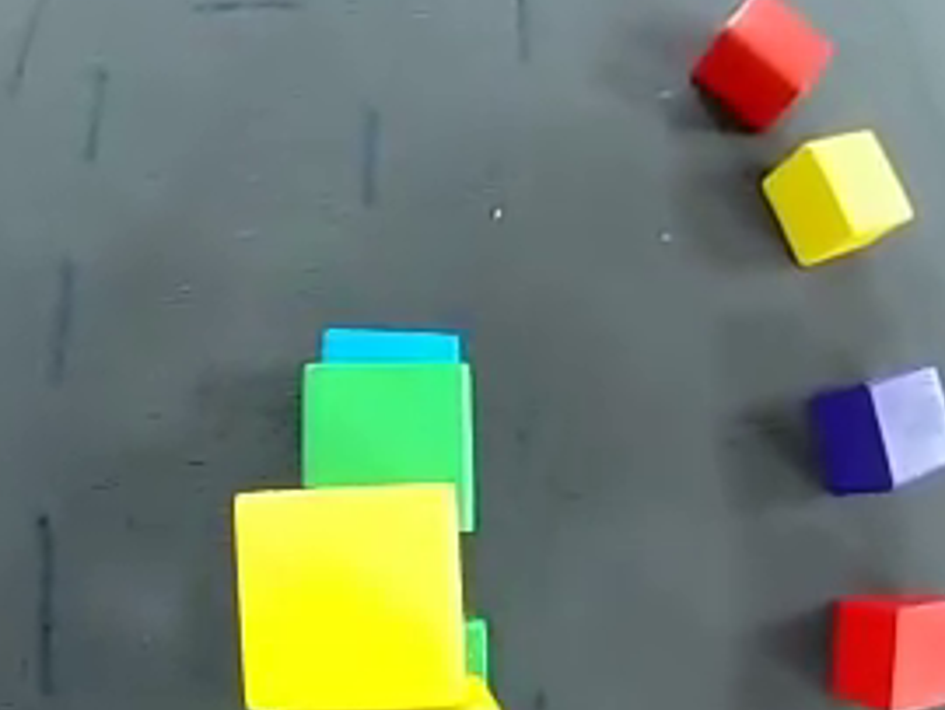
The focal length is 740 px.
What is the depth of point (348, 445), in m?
0.13
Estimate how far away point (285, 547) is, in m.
0.09
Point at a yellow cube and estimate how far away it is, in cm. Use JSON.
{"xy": [834, 194], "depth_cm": 16.9}
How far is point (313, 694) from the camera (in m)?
0.09
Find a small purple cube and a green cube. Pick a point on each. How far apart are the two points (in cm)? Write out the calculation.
Small purple cube: pixel (883, 431), depth ≈ 16.3 cm
Green cube: pixel (376, 421), depth ≈ 12.9 cm
Difference in the image plane ≈ 13.2 cm
Depth difference = 16.3 − 12.9 = 3.4 cm
Straight-line distance = √(difference in the image plane² + depth difference²) = √(13.2² + 3.4²) = 13.6 cm
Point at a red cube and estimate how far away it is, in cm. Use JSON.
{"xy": [764, 61], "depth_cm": 17.3}
